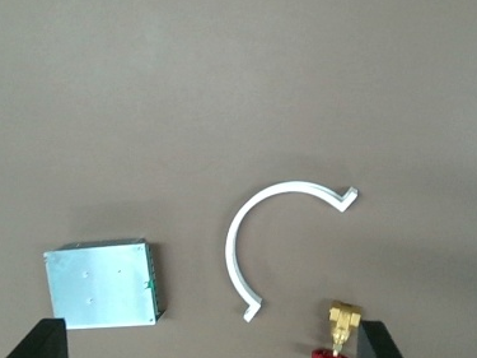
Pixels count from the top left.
If we only count the gripper's forward direction, how far is the white curved plastic bracket from the fingertips? A rough figure will do. Reply in plain English.
Around 39 centimeters to go.
Could you work out how far sideways the hand needs to shift to line up with the white curved plastic bracket? A rough figure will do. Reply in plain English.
11 centimeters right, approximately.
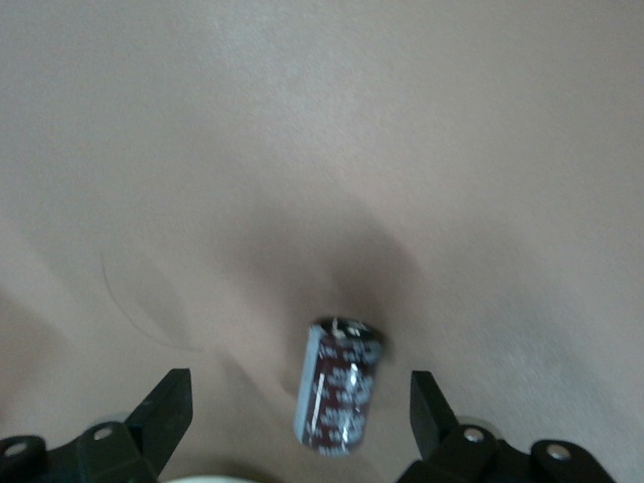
Could you work out how far sideways the hand needs to shift to line up with the dark electrolytic capacitor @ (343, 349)? A rough figure will do. Reply in plain English.
2 centimeters right, approximately.
